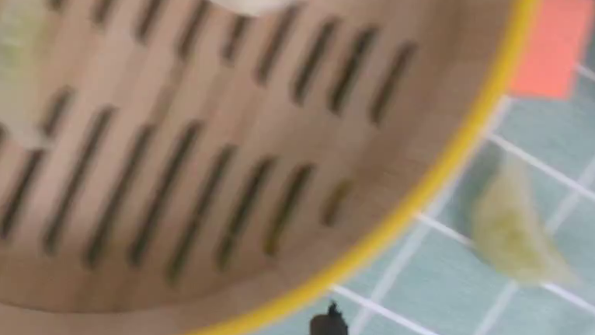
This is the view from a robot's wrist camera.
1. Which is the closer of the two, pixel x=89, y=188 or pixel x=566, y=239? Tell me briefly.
Pixel x=89, y=188 is closer.
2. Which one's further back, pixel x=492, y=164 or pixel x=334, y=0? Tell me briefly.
That's pixel x=492, y=164.
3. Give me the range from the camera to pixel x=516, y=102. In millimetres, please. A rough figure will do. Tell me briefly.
Close to 279mm.
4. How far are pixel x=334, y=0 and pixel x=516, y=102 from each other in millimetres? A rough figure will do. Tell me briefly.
About 93mm.
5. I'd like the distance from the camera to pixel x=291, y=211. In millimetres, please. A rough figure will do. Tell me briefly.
Close to 230mm.
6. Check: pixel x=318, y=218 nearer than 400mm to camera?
yep
